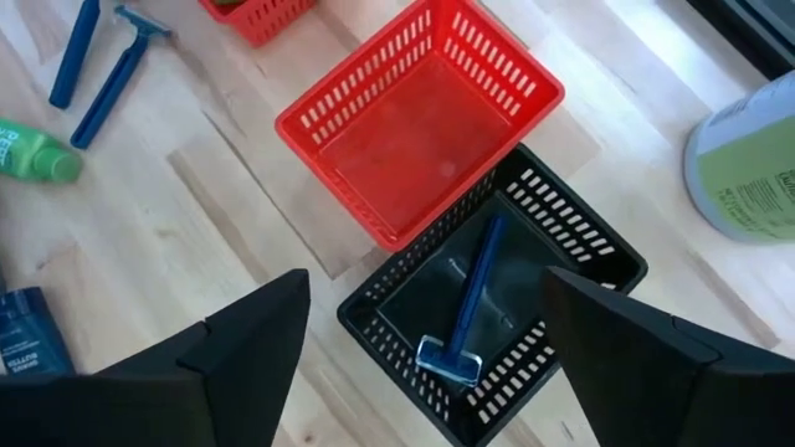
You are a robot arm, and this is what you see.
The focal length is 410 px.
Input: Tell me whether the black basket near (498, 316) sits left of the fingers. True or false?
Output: false
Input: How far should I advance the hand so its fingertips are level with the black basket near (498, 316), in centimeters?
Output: 14.5 centimeters
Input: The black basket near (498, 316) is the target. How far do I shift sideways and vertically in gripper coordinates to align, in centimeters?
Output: right 6.1 centimeters / down 10.5 centimeters
